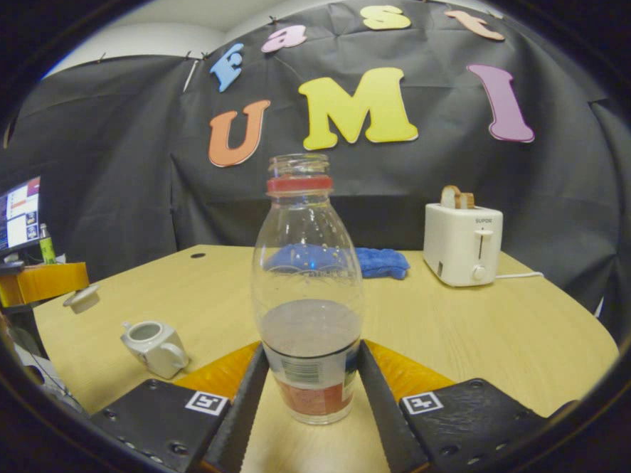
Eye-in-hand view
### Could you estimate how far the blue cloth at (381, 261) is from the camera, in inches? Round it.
I'd say 21 in.

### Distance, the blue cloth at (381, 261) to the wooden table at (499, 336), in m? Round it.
Roughly 0.35 m in a straight line.

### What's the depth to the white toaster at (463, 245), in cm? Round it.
37 cm or so.

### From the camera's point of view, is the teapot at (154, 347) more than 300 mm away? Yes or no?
No

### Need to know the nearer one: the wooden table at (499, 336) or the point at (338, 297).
The point at (338, 297), I think.

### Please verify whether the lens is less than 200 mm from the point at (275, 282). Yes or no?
Yes

